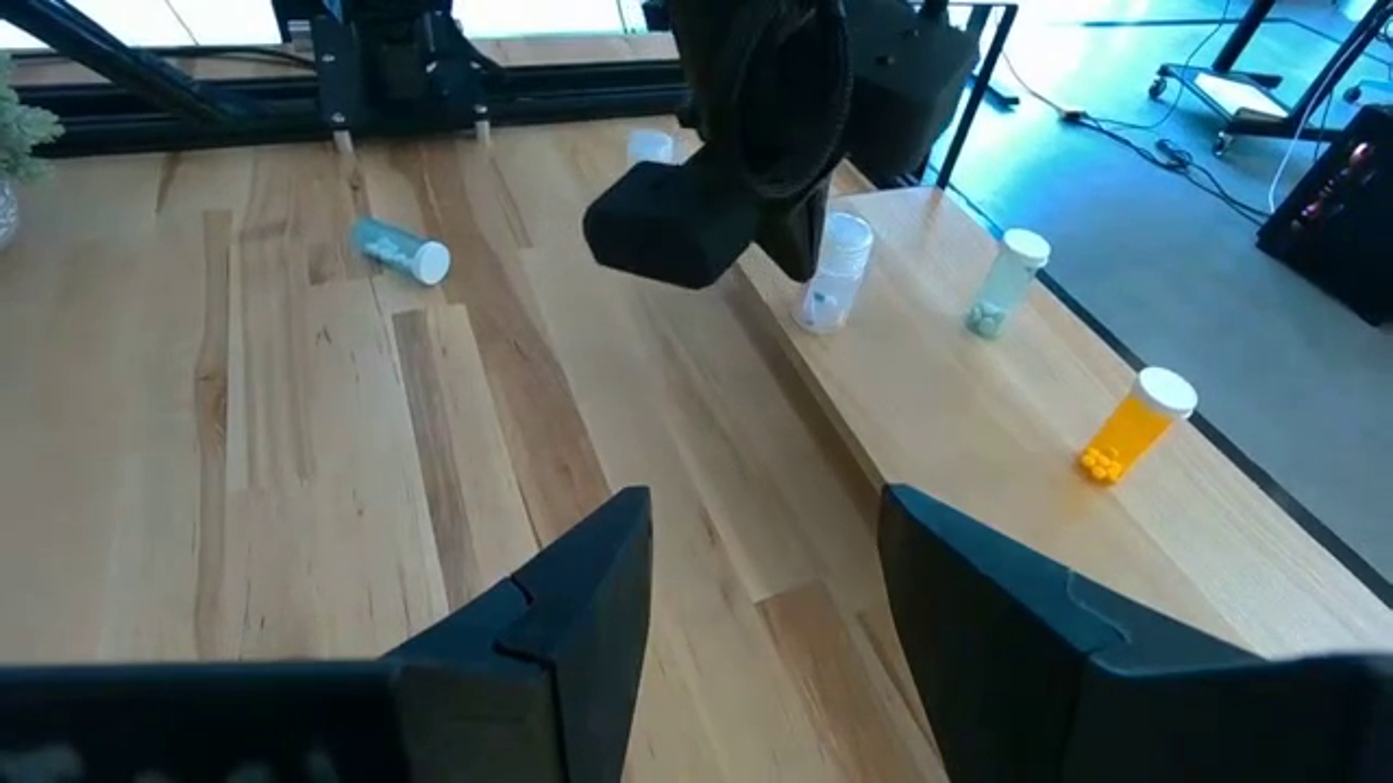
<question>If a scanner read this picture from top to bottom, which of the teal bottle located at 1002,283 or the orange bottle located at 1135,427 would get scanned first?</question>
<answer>the teal bottle</answer>
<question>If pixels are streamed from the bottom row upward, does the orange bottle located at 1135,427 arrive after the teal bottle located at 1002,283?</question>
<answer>no</answer>
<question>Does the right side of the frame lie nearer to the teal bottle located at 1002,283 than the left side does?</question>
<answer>yes</answer>
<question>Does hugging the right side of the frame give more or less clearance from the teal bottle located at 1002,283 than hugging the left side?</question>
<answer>less</answer>
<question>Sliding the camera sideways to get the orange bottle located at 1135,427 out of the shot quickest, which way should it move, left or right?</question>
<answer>left</answer>
